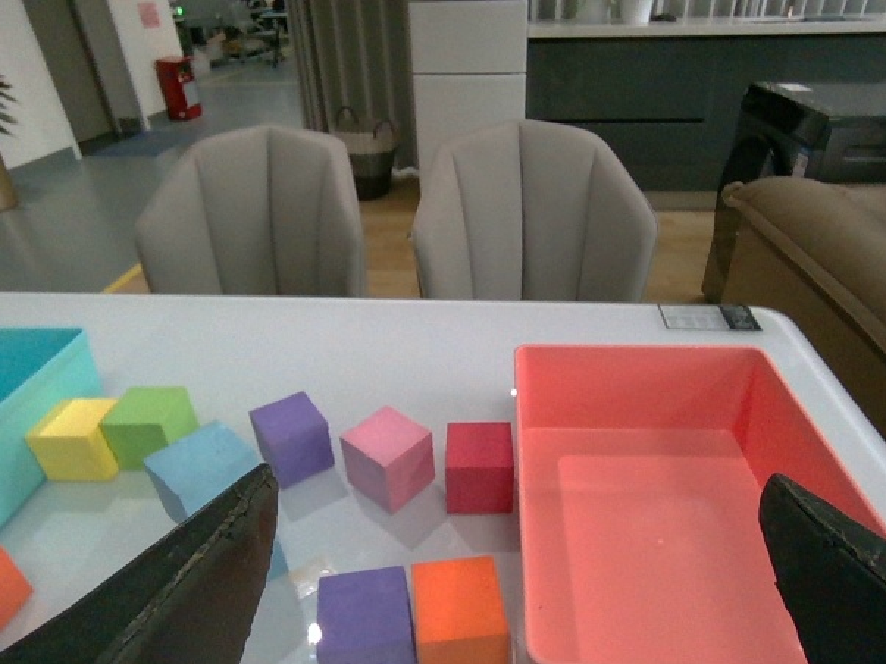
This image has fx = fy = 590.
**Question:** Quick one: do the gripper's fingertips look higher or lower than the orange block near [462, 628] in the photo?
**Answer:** higher

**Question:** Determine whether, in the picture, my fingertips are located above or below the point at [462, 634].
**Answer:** above

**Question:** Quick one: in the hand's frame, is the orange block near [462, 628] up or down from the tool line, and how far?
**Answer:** 0.275 metres down

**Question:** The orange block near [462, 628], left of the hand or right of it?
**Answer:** left

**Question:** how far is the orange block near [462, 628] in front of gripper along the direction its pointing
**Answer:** approx. 0.167 metres

